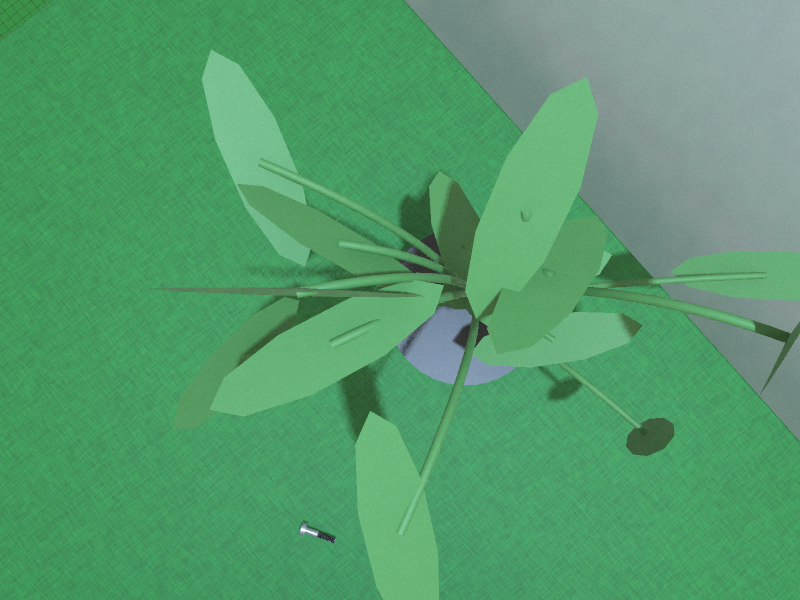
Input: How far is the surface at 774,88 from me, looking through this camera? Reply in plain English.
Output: I'd say 49.4 cm.
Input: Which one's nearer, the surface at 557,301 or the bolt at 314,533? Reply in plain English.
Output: The surface at 557,301 is closer.
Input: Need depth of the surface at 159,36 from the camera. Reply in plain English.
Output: About 68.0 cm.
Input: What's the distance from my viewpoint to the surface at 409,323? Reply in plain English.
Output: 29.3 cm, roughly.
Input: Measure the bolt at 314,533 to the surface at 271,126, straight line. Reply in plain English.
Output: They're about 40.8 cm apart.
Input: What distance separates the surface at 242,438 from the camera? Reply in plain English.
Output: Approximately 64.8 cm.
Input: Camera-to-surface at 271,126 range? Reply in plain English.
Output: Depth: 33.3 cm.
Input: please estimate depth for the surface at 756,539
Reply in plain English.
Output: Around 64.1 cm.
